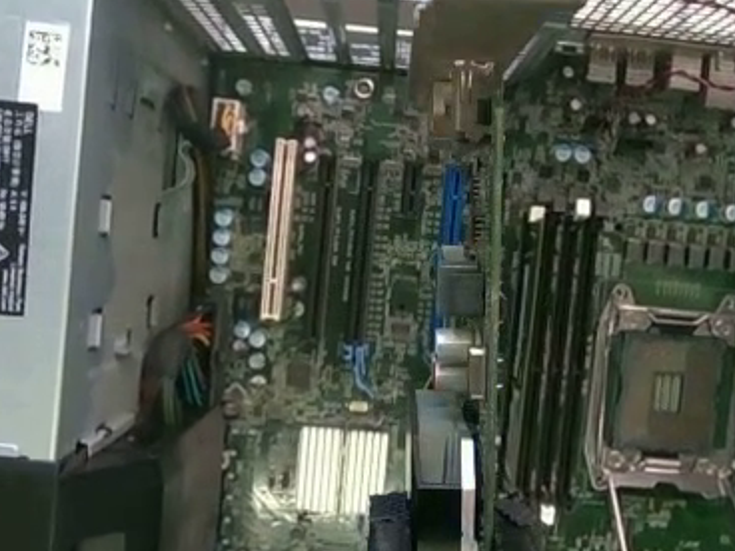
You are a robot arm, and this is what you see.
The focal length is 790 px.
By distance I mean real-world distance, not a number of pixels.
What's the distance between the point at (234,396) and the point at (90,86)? Just about 18.6 cm.
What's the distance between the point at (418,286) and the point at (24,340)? Just about 19.2 cm.
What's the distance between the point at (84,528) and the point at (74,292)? Just about 7.5 cm.
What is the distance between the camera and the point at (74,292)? Depth: 24.8 cm.
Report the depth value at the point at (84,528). 25.4 cm or so.
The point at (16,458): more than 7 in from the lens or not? Yes.
